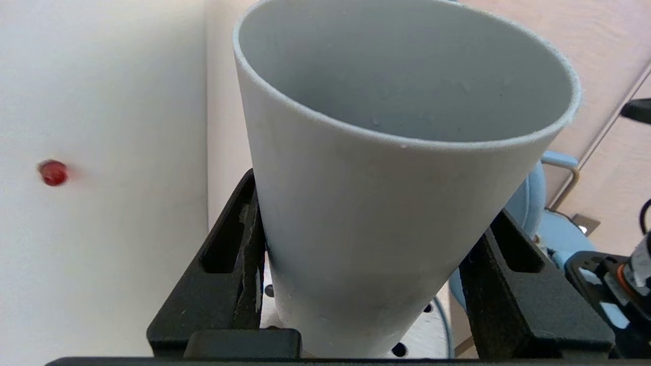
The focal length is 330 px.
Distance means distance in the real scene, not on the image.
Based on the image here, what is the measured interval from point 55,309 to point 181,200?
0.069 meters

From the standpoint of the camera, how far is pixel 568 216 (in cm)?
105.4

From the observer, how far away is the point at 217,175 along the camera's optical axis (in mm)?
144

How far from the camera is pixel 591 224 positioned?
1121 millimetres

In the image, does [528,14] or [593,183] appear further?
[593,183]

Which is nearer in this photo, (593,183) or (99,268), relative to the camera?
(99,268)

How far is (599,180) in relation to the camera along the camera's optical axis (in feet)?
3.472

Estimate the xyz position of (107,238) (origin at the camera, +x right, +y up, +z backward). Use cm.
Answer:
(-8.2, -2.0, -12.3)

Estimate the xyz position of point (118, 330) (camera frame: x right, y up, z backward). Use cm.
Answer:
(-9.7, -6.8, -15.3)

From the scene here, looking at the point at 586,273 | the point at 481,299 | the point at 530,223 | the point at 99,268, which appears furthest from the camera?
the point at 530,223

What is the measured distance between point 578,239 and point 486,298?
1.090 m

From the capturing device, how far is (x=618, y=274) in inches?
14.65

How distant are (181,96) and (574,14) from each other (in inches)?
43.89

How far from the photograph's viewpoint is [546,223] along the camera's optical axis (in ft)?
3.175

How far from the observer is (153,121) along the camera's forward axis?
11.0cm

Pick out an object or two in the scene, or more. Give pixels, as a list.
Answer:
- red drop (54,173)
- cup (386,213)

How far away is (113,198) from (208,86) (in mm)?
52

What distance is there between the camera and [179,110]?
4.53 inches
